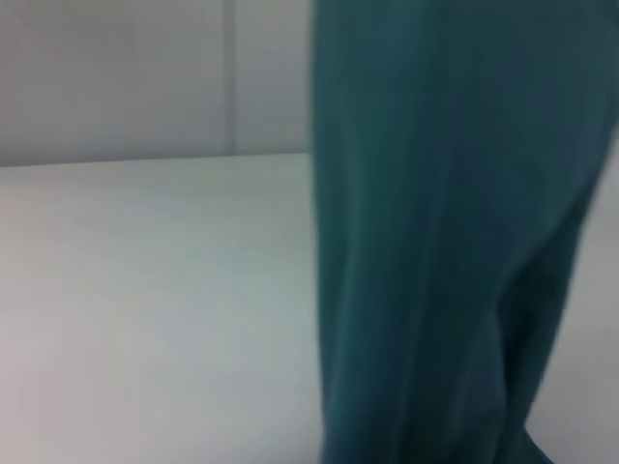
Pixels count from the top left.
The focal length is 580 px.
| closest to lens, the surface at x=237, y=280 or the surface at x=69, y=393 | the surface at x=69, y=393 |
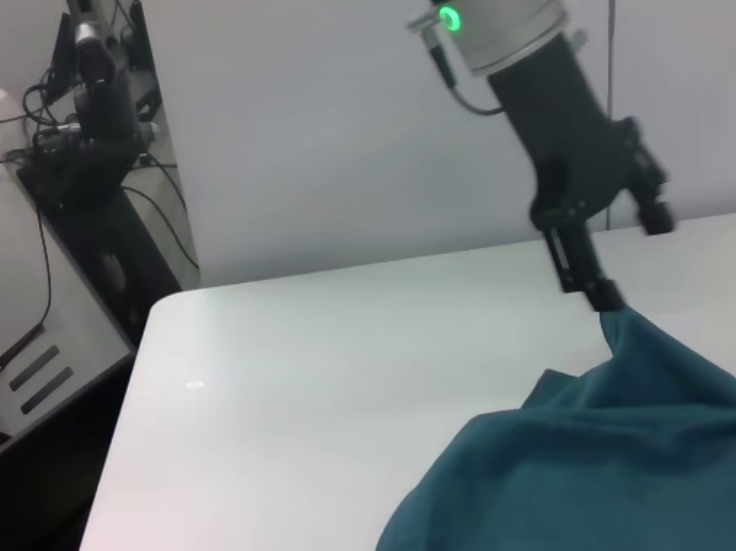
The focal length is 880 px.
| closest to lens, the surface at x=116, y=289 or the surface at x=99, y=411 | the surface at x=99, y=411 |
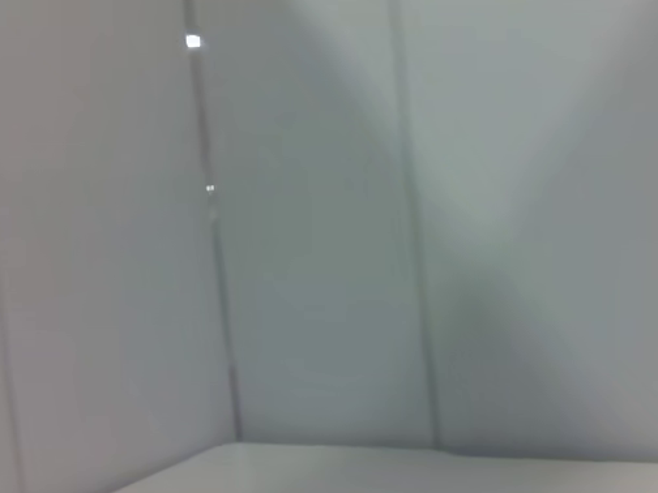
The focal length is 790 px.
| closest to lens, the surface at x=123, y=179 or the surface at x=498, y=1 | the surface at x=498, y=1 |
